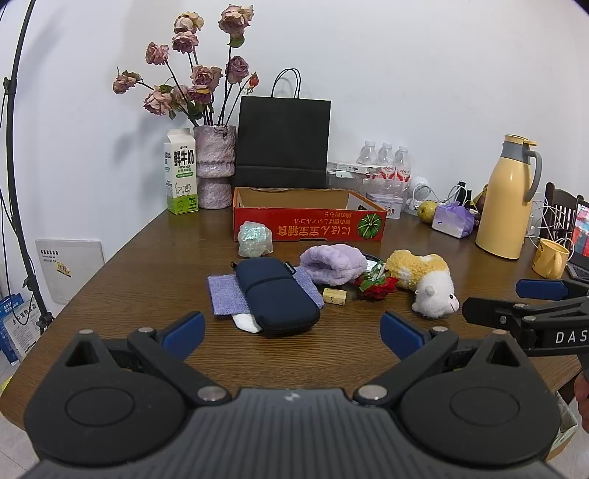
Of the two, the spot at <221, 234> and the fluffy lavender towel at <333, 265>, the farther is the spot at <221, 234>.
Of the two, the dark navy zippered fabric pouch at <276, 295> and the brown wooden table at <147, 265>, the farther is the brown wooden table.
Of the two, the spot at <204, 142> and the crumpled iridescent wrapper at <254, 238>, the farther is the spot at <204, 142>.
